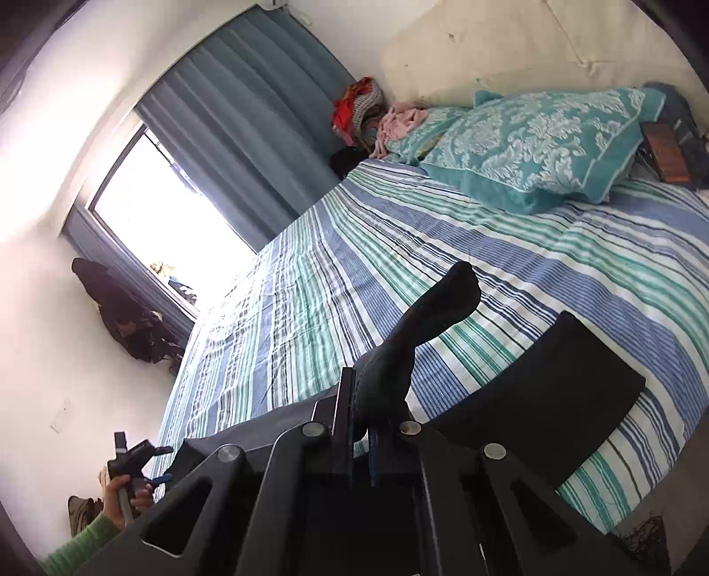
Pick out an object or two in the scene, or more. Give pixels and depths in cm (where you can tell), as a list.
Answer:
- bright window (169, 200)
- blue-grey curtain (248, 133): 181.2 cm

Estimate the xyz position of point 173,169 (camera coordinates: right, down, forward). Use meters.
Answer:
(-2.245, -1.649, 2.445)

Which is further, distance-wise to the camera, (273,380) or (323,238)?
(323,238)

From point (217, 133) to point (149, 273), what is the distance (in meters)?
1.645

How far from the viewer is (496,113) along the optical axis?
49.1cm

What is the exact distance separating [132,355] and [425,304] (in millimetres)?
2967

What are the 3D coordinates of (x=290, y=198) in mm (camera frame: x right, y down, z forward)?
(-588, -931, 2198)

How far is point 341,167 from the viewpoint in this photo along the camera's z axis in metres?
2.095

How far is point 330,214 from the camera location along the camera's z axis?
123.2 centimetres

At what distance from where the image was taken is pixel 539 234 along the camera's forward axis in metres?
0.348

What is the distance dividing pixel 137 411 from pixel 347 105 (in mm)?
3128

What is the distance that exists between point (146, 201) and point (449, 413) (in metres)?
3.771

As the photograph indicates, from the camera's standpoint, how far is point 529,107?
0.384 metres

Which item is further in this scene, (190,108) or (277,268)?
(190,108)

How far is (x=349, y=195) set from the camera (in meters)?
1.237

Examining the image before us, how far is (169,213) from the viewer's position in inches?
104.21

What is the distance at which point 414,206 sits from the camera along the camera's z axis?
28.11 inches

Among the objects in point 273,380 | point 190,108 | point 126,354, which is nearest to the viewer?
point 273,380
